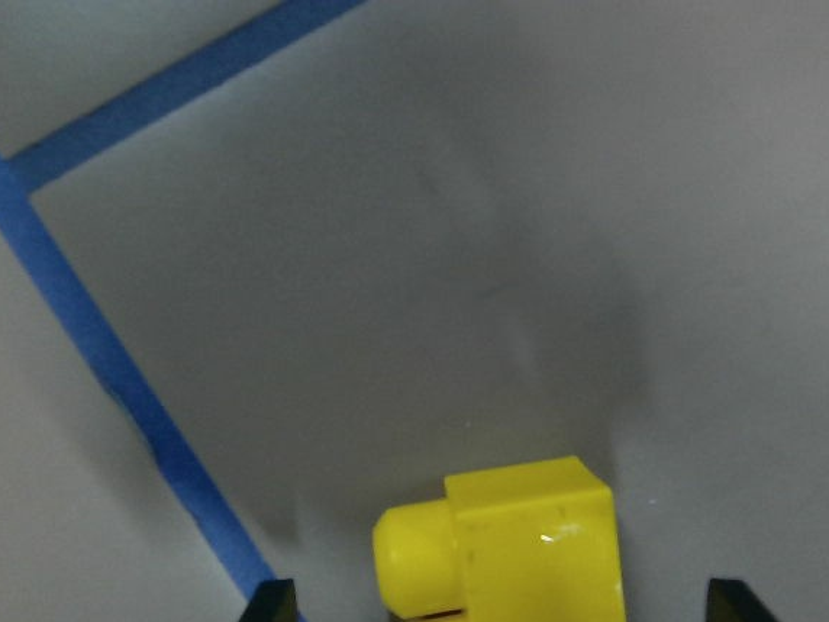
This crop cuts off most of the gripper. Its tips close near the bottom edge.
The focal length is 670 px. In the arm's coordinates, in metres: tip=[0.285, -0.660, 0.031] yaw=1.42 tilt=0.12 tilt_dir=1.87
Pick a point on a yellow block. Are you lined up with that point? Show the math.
Yellow block: at (515, 551)
Going straight down, the gripper lands at: (505, 591)
Error right in the picture ≈ 0.001 m
Error up in the picture ≈ 0.010 m
Picture right, in the arm's axes = (cos(yaw), sin(yaw)) = (cos(1.42), sin(1.42)) = (0.150, 0.989)
Picture up, in the arm's axes = (-sin(yaw), cos(yaw)) = (-0.989, 0.150)
Move = error right * picture right + error up * picture up = 0.001 * (0.150, 0.989) + 0.010 * (-0.989, 0.150) = (-0.010, 0.002) m
Goal = tip + move = (0.285, -0.660) + (-0.010, 0.002) = (0.275, -0.658) m
Length of the move = sqrt((-0.010)^2 + 0.002^2) = 0.010 m
Lined up (within 0.02 m)? 0.010 < 0.02, so yes
